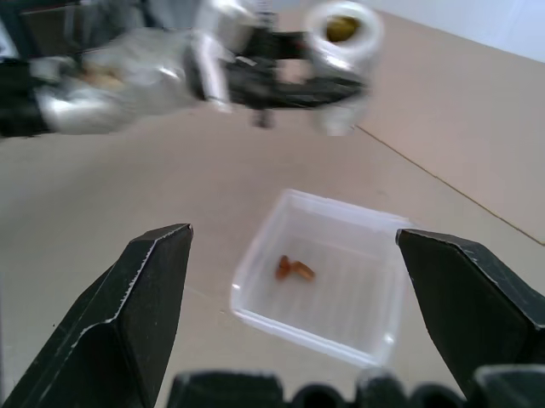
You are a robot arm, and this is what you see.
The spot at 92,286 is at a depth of 6.5 cm.
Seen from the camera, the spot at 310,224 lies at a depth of 28.7 cm.
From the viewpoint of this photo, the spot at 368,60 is 21.2 cm away.
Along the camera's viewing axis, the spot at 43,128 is 25.4 cm out.
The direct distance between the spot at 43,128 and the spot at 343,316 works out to 26.6 cm.
